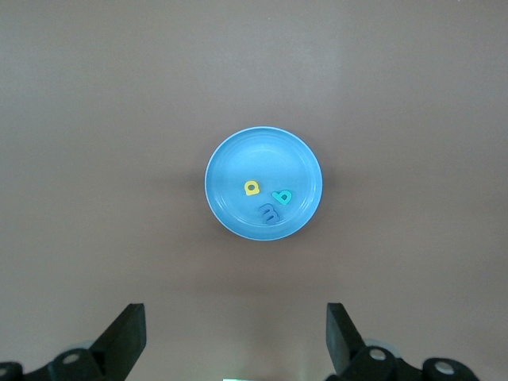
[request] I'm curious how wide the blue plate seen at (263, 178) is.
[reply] Roughly 7.7 in.
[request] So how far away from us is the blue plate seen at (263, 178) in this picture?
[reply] Roughly 21.0 in.
